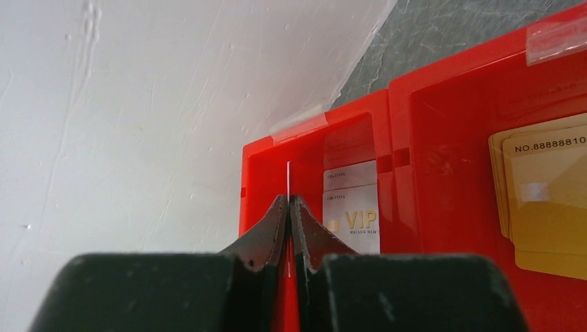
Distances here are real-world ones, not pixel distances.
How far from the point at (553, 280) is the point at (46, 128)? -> 11.3 in or so.
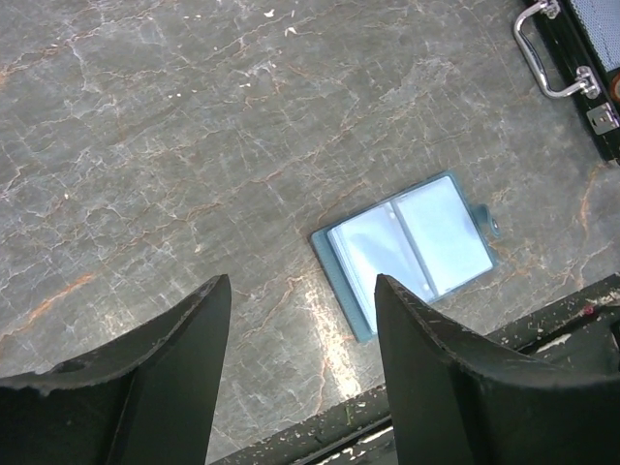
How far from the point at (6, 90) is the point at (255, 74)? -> 7.7 in or so.
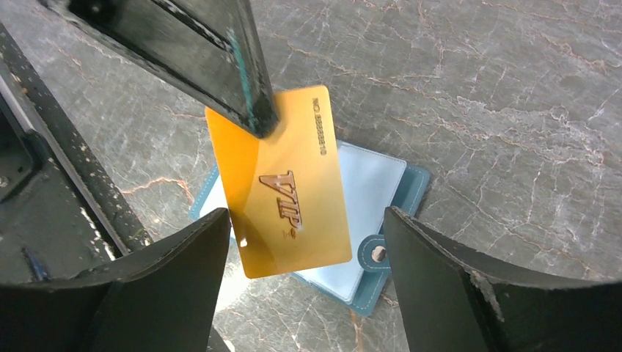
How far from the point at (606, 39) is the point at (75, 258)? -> 17.5 in or so.
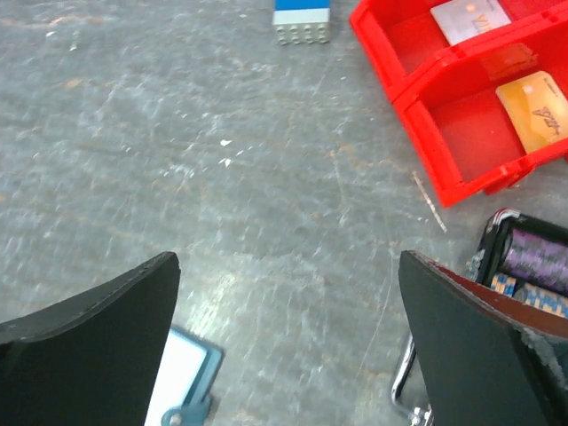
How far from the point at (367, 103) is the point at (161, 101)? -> 9.7 in or so.
